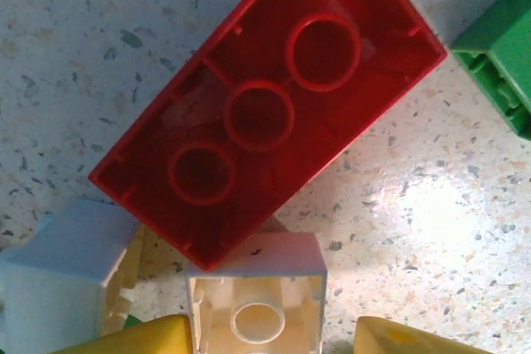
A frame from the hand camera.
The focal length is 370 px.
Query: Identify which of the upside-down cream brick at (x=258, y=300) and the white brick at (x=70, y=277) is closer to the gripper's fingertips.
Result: upside-down cream brick
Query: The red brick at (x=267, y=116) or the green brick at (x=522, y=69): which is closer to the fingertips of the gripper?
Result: red brick
